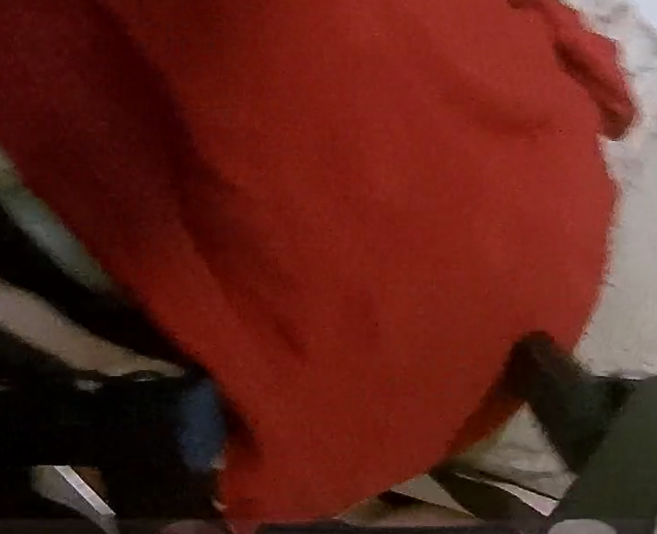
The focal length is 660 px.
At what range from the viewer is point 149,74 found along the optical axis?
0.387 feet

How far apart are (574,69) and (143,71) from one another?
313 millimetres

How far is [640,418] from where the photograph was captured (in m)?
0.08

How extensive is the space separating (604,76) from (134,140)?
33.5cm

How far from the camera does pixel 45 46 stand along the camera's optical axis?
0.369ft

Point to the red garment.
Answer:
(202, 16)

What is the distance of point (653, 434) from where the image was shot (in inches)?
2.95

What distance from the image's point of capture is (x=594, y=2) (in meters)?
0.63

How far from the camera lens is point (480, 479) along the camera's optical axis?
17.2 cm

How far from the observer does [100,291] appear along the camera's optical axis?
0.14 meters

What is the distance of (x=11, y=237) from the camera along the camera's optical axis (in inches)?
5.48

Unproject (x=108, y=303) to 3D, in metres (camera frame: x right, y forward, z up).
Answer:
(-0.050, 0.147, -0.009)

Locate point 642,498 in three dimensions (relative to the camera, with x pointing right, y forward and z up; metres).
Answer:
(0.032, 0.062, -0.026)
